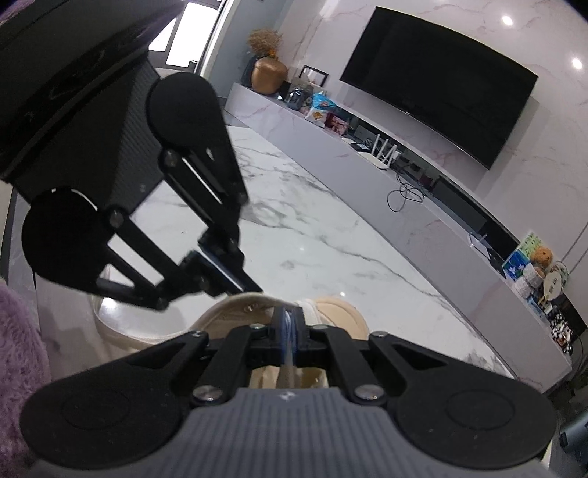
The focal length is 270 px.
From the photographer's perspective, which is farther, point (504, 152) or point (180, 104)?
point (504, 152)

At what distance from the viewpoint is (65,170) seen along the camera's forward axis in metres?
0.08

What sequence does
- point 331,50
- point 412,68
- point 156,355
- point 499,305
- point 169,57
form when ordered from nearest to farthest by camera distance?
point 156,355, point 499,305, point 412,68, point 331,50, point 169,57

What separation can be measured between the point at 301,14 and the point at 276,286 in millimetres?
2745

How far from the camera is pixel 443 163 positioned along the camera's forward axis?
1463 mm

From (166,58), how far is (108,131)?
3831 mm

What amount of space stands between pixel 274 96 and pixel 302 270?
2.35 meters

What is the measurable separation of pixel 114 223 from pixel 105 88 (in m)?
0.06

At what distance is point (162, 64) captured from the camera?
2.69 meters

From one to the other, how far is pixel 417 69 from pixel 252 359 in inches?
73.31

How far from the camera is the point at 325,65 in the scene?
1.88 metres

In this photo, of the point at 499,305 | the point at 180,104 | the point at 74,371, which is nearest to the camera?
the point at 180,104

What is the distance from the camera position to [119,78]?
0.268ft

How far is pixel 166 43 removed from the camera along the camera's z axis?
252.7 centimetres

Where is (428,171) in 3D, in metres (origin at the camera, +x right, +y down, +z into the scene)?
(0.896, -0.489, 1.560)

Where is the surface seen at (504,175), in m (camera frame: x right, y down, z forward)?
(1.254, -0.422, 1.199)

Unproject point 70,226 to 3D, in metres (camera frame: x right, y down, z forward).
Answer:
(-0.090, -0.009, 0.087)

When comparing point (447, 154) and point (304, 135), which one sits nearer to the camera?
point (447, 154)

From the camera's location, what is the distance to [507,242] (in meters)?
1.28

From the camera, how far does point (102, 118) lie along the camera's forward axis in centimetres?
8.3

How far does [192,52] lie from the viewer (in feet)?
7.89

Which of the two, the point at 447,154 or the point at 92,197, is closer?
the point at 92,197
